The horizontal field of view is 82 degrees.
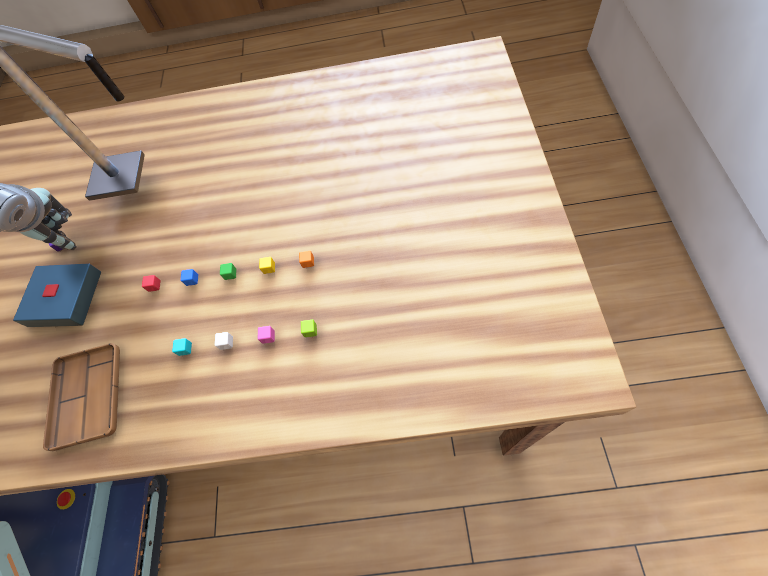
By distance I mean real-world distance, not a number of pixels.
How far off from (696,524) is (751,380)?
43.7cm

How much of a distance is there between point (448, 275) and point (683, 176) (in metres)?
1.17

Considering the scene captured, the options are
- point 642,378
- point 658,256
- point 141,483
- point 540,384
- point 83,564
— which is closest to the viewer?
point 540,384

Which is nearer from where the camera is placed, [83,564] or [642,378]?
[83,564]

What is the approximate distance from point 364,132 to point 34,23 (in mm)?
2405

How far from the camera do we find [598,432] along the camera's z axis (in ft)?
4.05

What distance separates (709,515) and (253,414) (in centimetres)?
119.4

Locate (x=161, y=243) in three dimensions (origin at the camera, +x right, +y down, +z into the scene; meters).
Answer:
(-0.388, -0.078, 0.770)

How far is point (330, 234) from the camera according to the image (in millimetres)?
737

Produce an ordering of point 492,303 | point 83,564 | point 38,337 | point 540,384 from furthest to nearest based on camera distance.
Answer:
point 83,564
point 38,337
point 492,303
point 540,384

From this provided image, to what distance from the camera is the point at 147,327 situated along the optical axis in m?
0.70

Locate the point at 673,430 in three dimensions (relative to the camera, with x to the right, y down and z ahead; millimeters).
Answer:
(796, 392, 1215)

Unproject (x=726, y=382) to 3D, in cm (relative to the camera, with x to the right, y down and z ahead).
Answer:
(97.2, 26.8, 125.3)

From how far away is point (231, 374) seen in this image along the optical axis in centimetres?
64.7

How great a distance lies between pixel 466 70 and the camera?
0.88 metres

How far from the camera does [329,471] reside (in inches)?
50.04

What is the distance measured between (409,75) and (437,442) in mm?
958

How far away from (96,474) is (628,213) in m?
1.63

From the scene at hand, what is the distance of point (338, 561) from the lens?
3.834ft

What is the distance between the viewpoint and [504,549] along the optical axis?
113.8 cm

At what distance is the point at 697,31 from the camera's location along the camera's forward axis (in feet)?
4.06

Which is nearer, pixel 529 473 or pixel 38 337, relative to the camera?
pixel 38 337

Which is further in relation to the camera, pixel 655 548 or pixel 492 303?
pixel 655 548
